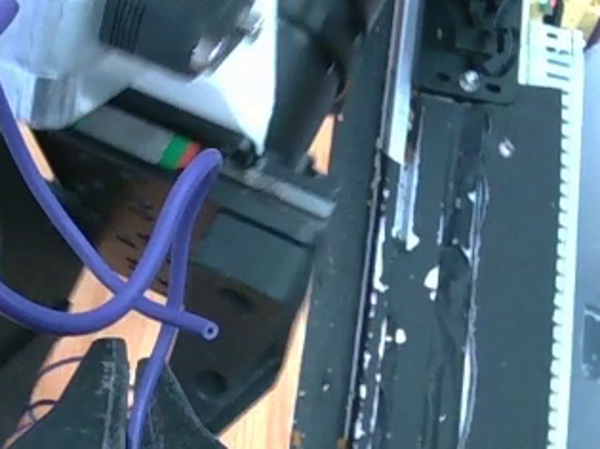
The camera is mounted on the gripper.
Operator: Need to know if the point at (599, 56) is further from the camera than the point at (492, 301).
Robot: Yes.
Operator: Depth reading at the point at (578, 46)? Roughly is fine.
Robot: 0.63 m.
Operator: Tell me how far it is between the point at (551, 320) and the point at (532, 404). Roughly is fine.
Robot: 0.06 m.
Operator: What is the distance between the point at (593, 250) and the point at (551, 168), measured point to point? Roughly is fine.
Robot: 0.06 m.
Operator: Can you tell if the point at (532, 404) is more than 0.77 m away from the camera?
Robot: No.
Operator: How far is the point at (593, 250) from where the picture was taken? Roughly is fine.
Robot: 0.58 m.
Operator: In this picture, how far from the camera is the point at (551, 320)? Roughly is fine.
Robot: 0.55 m.
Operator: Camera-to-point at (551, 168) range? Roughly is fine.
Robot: 0.59 m.
